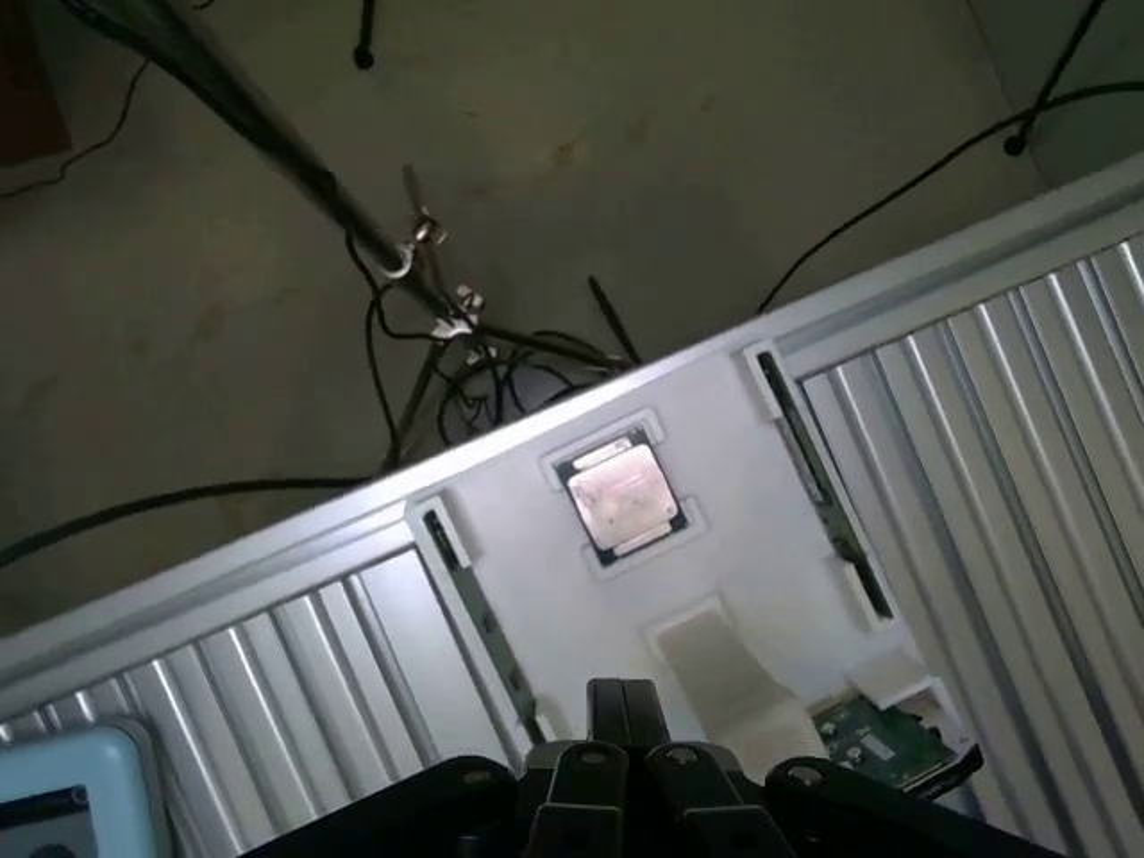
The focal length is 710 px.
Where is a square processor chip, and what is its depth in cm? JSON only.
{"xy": [626, 501], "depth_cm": 32.6}
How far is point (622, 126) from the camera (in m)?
1.22
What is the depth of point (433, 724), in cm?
34.6
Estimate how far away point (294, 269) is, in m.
1.21
